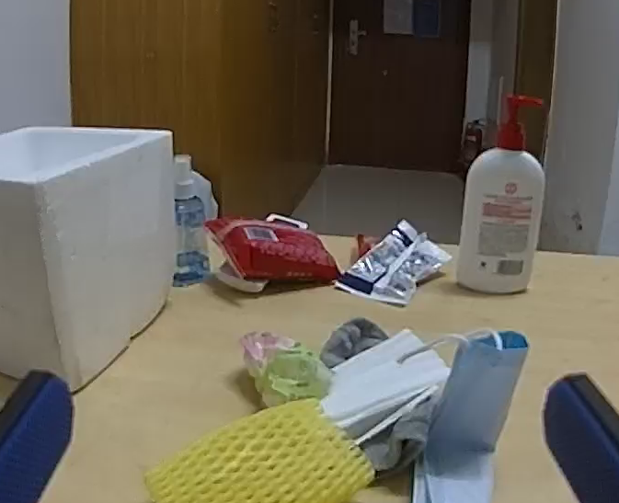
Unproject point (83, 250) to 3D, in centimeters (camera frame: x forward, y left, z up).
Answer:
(36.8, 15.6, -0.1)

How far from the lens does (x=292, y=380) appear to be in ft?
1.164

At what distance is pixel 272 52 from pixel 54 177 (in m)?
2.242

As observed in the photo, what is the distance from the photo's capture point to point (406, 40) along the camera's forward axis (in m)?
3.942

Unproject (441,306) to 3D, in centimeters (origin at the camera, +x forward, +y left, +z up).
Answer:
(53.2, -12.7, -5.4)

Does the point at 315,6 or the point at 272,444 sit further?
the point at 315,6

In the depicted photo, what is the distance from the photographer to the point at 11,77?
151.4 cm

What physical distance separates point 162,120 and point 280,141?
941 millimetres

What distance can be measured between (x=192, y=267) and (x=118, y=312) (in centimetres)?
14.8

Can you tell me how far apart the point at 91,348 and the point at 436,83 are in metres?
4.015

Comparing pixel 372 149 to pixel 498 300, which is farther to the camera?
pixel 372 149

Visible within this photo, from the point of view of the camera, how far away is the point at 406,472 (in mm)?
320

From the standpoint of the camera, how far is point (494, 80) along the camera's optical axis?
11.960 feet

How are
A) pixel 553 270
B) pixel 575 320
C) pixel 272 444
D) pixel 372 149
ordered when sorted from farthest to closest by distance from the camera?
pixel 372 149 → pixel 553 270 → pixel 575 320 → pixel 272 444

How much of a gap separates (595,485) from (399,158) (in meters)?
4.292

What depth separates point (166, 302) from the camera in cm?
52.3

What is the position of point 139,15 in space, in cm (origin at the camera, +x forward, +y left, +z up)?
(172.2, 57.7, 79.1)

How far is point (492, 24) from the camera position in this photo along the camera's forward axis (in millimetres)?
3754

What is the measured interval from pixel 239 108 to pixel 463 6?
8.480ft

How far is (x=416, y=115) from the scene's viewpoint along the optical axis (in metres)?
4.120

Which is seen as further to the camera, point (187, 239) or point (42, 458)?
point (187, 239)

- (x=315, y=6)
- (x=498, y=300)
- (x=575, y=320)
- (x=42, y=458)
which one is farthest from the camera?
(x=315, y=6)

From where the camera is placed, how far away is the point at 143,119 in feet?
6.080
